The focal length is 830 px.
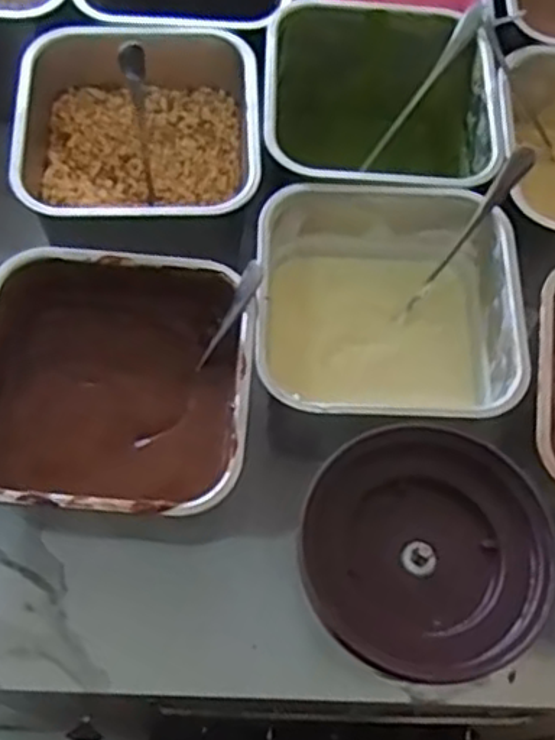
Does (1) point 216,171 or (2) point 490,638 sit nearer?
(2) point 490,638

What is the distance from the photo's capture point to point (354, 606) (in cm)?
37.1

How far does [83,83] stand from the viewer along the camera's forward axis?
0.533 metres

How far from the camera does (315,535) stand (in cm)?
38.0

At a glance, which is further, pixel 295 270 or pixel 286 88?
pixel 286 88

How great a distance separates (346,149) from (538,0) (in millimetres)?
170

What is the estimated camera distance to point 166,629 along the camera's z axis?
0.518 meters

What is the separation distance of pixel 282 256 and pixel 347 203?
0.187ft

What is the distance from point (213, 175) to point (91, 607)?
278 millimetres

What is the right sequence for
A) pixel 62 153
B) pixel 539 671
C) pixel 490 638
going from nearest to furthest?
1. pixel 490 638
2. pixel 539 671
3. pixel 62 153

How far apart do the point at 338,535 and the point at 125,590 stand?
18.4cm

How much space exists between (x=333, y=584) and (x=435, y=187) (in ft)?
0.754

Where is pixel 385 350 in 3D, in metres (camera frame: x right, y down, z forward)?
(0.063, -0.011, 0.487)

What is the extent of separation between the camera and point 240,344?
417mm

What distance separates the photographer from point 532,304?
1.436 feet

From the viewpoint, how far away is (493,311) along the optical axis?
0.457 meters

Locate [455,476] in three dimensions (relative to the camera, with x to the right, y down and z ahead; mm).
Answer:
(87, 52, 404)

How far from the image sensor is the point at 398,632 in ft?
1.212

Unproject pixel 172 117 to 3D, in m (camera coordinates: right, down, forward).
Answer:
(-0.067, -0.162, 0.533)

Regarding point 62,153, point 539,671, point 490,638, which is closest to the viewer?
point 490,638

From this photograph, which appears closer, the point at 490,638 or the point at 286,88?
the point at 490,638

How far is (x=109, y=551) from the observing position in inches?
19.90

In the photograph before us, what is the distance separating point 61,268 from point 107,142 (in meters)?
0.117
